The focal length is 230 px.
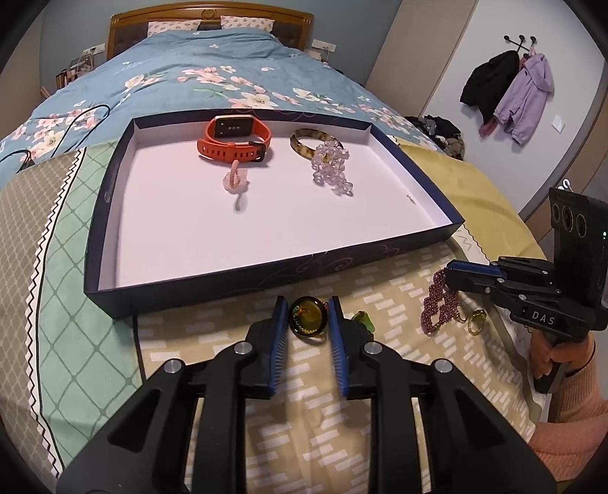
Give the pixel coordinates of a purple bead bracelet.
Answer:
(439, 306)

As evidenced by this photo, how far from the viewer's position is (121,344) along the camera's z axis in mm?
86

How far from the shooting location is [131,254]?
117 millimetres

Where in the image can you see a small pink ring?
(235, 180)

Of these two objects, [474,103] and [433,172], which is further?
[474,103]

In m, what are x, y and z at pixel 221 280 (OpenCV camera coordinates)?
(-0.039, 0.016, 0.103)

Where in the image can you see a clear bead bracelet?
(330, 167)

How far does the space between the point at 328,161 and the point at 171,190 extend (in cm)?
13.9

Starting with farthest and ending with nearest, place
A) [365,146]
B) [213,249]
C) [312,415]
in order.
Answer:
1. [365,146]
2. [213,249]
3. [312,415]

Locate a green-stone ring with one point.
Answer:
[363,319]

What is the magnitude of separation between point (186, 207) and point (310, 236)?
0.307ft

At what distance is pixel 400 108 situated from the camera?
6.005 ft

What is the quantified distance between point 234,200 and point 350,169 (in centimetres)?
13.7

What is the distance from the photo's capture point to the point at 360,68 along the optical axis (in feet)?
6.515

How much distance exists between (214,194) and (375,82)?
2.663m

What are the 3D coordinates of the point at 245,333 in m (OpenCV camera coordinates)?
(-0.032, 0.047, 0.115)

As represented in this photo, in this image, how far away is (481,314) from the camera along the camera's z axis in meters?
0.160

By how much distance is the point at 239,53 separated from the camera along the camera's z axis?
1.017 m

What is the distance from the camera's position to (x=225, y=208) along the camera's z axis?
0.528 ft

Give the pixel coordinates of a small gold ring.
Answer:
(475, 319)

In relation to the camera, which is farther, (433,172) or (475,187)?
(475,187)

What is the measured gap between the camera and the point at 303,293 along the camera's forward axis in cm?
14.0

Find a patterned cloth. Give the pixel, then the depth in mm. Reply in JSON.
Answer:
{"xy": [380, 288], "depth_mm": 158}
